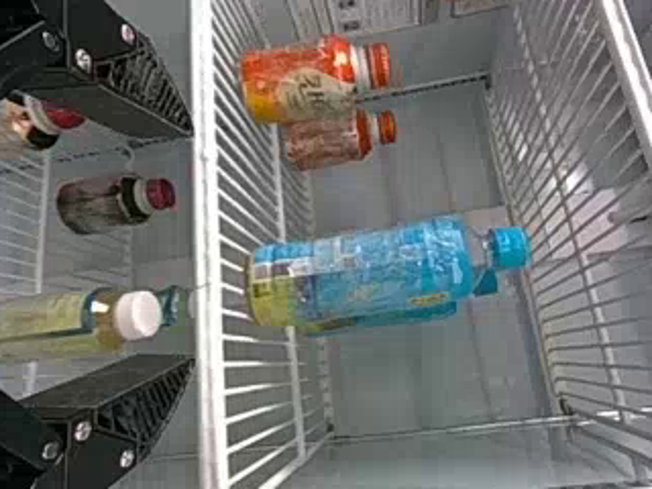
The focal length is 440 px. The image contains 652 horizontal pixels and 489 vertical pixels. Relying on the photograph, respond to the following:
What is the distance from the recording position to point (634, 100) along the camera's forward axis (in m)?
0.259

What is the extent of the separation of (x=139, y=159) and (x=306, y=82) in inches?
17.39

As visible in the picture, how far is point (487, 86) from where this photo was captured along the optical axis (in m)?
0.622

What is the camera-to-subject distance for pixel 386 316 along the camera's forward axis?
0.441 meters

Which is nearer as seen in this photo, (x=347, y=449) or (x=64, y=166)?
(x=347, y=449)

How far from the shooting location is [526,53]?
0.453 metres

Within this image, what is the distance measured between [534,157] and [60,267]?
576 mm

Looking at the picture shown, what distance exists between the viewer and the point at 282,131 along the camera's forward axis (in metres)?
0.506

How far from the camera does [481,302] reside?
579 millimetres

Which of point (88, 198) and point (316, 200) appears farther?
point (316, 200)

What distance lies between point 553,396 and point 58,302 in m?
0.537

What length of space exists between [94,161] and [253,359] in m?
0.394

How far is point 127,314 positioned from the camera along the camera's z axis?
1.212ft

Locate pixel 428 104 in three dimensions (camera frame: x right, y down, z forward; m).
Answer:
(0.154, -0.209, 0.652)

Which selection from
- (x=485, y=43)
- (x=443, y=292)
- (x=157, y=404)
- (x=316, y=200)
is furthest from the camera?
(x=316, y=200)

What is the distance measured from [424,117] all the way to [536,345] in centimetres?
35.6

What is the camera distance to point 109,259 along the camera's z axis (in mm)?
639

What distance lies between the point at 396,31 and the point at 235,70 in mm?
236

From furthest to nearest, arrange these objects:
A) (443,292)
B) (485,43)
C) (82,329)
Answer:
(485,43), (82,329), (443,292)

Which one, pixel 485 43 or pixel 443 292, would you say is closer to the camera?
pixel 443 292

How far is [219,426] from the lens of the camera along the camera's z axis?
0.840 feet

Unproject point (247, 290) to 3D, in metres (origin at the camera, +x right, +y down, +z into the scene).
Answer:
(-0.057, 0.034, 0.328)

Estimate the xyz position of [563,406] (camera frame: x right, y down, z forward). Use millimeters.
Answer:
(277, 189, 501)
